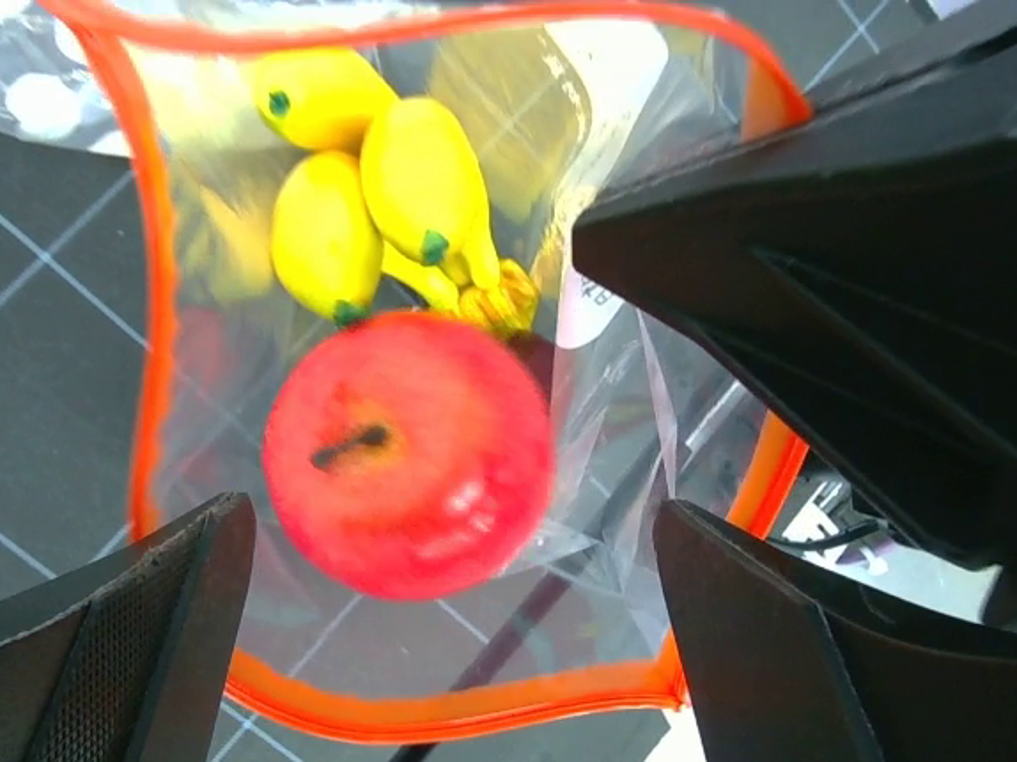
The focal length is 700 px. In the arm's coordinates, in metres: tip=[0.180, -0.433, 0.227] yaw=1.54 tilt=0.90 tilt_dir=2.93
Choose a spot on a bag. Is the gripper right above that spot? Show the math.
Bag: pixel (452, 668)
Going straight down, the gripper lands at: (364, 466)
Error right in the picture ≈ 0.047 m
Error up in the picture ≈ -0.109 m
Picture right, in the arm's axes = (cos(yaw), sin(yaw)) = (cos(1.54), sin(1.54)) = (0.031, 1.000)
Picture up, in the arm's axes = (-sin(yaw), cos(yaw)) = (-1.000, 0.031)
Move = error right × picture right + error up × picture up = 0.047 × (0.031, 1.000) + (-0.109) × (-1.000, 0.031) = (0.110, 0.044) m
Target = tip + move = (0.180, -0.433) + (0.110, 0.044) = (0.290, -0.389) m
Distance to move = √(0.110² + 0.044²) = 0.118 m
Lined up (within 0.02 m)? 0.118 ≥ 0.02, so no
